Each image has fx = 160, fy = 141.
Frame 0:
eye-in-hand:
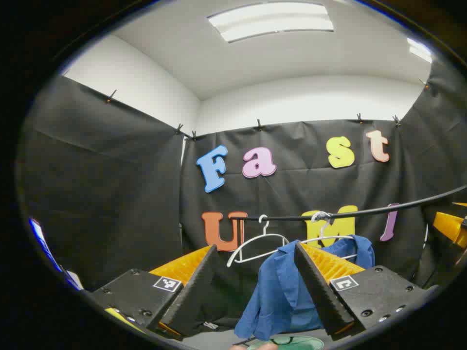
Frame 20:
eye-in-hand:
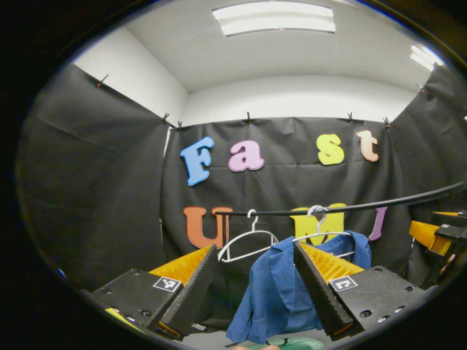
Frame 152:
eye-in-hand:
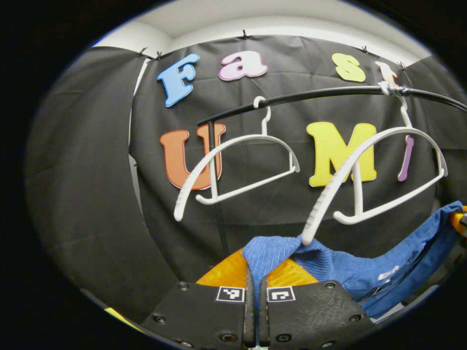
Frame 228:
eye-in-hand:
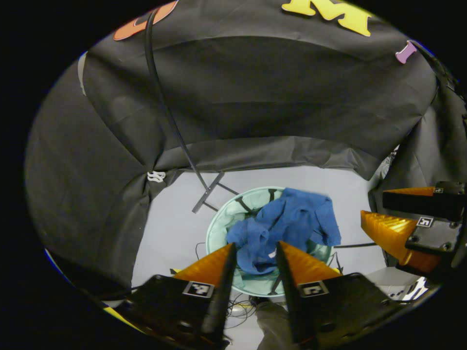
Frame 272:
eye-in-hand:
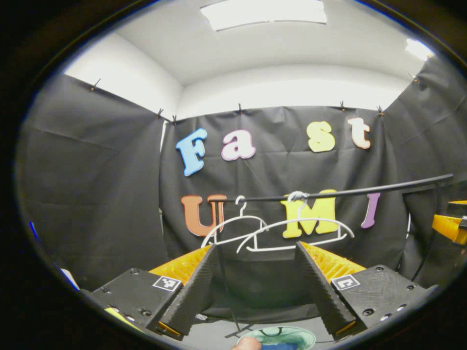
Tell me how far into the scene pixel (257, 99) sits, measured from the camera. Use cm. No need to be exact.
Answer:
170 centimeters
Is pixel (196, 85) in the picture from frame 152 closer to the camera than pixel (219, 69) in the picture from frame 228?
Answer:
No
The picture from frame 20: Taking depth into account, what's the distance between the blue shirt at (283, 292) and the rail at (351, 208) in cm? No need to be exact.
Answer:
28 centimeters
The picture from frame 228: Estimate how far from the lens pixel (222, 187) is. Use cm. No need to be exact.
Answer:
88 centimeters
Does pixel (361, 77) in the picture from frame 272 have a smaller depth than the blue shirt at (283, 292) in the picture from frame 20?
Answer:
No
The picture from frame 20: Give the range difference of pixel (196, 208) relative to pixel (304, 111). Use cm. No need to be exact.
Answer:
-68 centimeters
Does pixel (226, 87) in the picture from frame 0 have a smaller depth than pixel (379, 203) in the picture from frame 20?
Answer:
No
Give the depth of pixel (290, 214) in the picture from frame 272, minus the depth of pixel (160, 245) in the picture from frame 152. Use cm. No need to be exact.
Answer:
12 centimeters
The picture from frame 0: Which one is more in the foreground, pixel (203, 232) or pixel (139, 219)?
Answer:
Pixel (139, 219)
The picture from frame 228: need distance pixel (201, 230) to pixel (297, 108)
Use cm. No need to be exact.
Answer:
80 centimeters
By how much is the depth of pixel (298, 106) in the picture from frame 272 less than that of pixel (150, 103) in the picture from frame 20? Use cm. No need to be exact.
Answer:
57 centimeters
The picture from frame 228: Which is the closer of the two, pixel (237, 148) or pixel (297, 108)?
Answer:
Pixel (297, 108)
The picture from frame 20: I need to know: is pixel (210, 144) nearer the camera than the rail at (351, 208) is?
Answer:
No
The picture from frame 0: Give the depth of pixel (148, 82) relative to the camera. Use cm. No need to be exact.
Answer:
145 centimeters
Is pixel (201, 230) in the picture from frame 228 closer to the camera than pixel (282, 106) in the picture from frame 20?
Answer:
Yes
